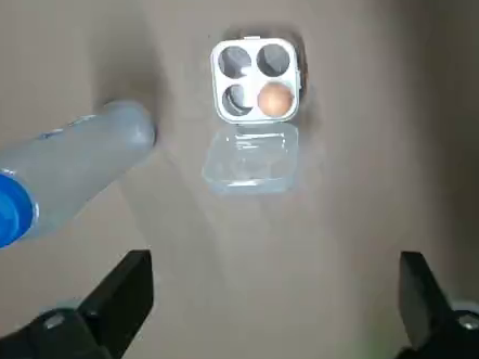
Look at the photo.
> I need to point straight at the brown egg. How much left/right, how much up/down, in millimetres?
left by 28 mm, up by 34 mm
> gripper pushed 200 mm where it points... still short of the brown egg? (yes/no)
yes
